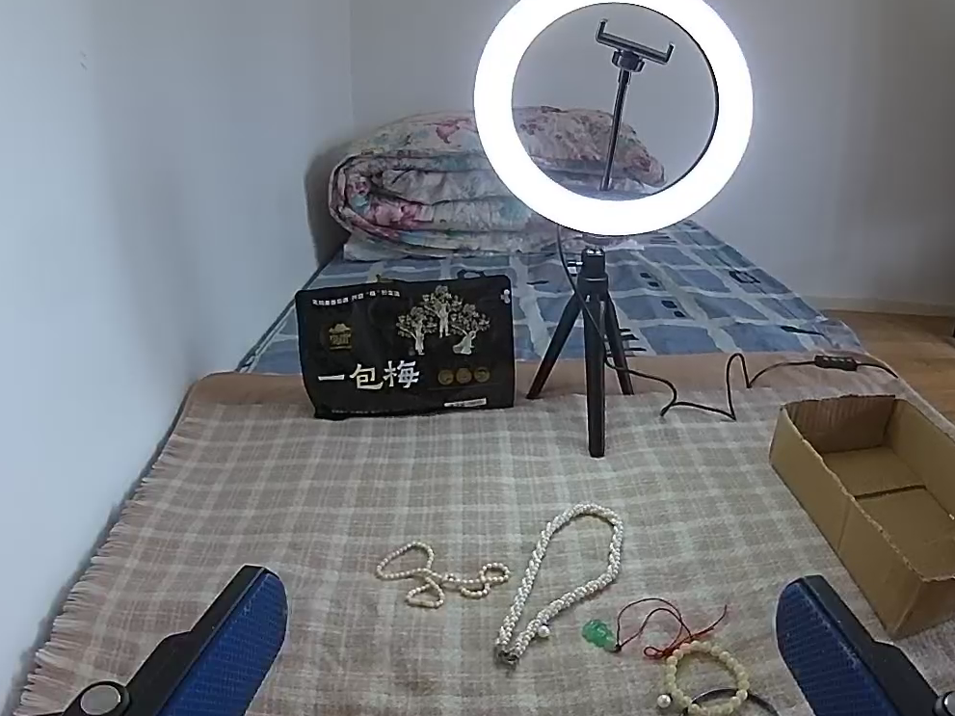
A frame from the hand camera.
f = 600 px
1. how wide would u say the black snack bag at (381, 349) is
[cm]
14.2
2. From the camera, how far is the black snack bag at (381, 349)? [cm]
62.3
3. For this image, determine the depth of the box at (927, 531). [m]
0.451
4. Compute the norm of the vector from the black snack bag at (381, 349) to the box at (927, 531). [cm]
58.1
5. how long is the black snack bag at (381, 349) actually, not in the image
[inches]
9.2
